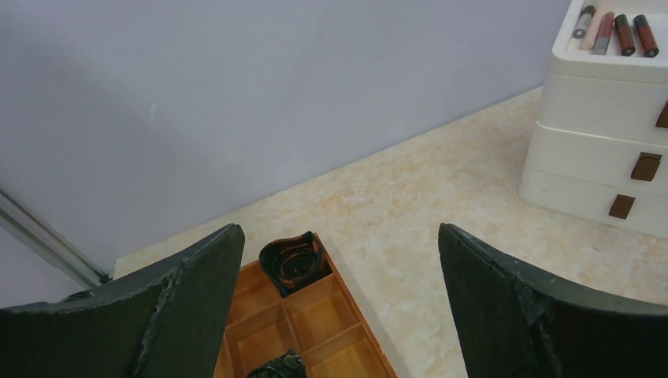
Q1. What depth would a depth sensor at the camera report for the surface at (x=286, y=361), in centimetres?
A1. 38.0

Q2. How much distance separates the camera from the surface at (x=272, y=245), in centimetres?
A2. 50.6

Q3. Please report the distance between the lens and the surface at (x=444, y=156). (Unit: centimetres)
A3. 70.2

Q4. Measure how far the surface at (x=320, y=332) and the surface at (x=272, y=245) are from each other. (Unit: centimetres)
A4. 14.1

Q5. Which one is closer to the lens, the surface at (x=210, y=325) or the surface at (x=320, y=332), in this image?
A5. surface at (x=210, y=325)

